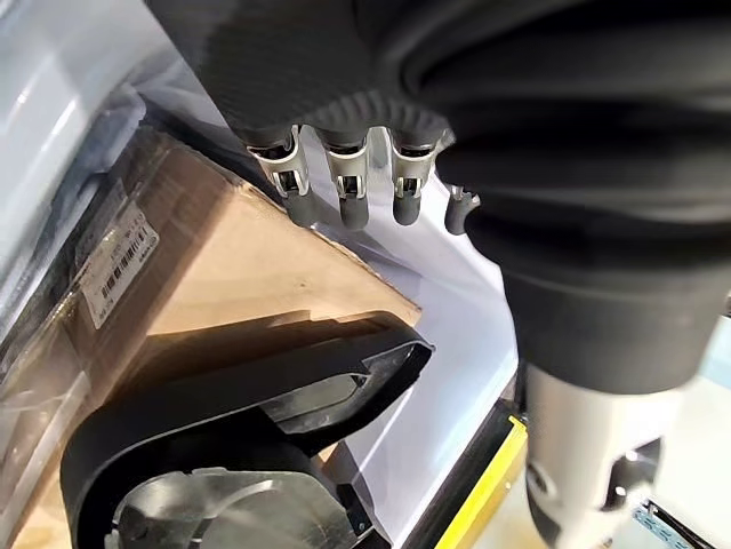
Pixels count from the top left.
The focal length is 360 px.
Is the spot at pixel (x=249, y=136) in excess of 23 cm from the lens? Nope.
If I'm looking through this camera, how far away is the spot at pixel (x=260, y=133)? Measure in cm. Somewhere near 10.0 cm.
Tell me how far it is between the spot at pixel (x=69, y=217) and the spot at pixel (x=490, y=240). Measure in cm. About 36.4 cm, straight-line.
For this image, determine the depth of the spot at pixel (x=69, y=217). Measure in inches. About 11.7 in from the camera.
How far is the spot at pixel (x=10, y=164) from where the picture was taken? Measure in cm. Its depth is about 9.3 cm.
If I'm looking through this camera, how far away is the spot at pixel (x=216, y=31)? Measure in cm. I'd estimate 6.3 cm.
